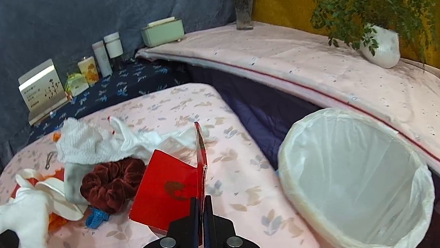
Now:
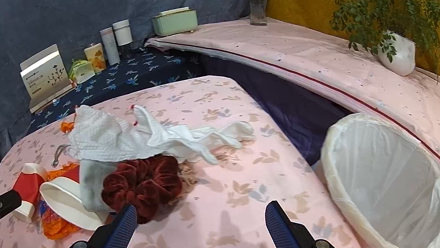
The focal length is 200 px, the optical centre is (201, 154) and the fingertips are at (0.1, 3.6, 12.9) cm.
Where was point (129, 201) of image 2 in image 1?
[100, 195]
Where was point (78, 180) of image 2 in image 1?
[63, 179]
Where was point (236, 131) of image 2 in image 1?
[195, 135]
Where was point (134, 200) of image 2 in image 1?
[104, 194]
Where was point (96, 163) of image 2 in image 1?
[77, 166]
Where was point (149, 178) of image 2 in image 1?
[119, 177]
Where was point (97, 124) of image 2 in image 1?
[78, 134]
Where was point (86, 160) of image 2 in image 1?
[69, 164]
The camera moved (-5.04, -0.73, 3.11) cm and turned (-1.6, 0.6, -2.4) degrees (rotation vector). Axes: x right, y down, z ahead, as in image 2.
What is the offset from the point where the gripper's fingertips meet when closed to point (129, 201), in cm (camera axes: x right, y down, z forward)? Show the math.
Same point in image 1: (100, 195)
Lens distortion: too large to triangulate
Estimated depth ≈ 16.4 cm
Right of the camera ≈ -6.3 cm
Down from the camera ≈ 4.2 cm
Offset = (right, down, depth) - fingertips = (-6.3, 4.2, 16.4) - (0.1, 3.6, 12.9) = (-6.4, 0.6, 3.5) cm
Is that point where the fingertips would close? no
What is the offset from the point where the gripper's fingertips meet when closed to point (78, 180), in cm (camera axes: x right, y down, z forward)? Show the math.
Same point in image 1: (63, 179)
Lens distortion: too large to triangulate
Estimated depth ≈ 17.5 cm
Right of the camera ≈ -12.6 cm
Down from the camera ≈ 2.7 cm
Offset = (right, down, depth) - fingertips = (-12.6, 2.7, 17.5) - (0.1, 3.6, 12.9) = (-12.7, -0.9, 4.6) cm
Is that point where the fingertips would close? no
